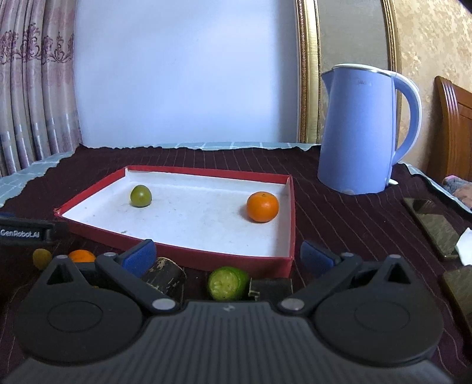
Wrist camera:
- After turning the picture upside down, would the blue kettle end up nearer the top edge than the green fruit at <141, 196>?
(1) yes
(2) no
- 2
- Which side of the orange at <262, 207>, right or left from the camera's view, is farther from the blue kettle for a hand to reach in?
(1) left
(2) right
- 1
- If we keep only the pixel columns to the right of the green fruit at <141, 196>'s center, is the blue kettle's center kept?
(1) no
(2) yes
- 2
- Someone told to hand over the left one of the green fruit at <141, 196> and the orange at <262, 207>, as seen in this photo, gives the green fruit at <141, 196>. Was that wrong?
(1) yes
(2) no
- 2
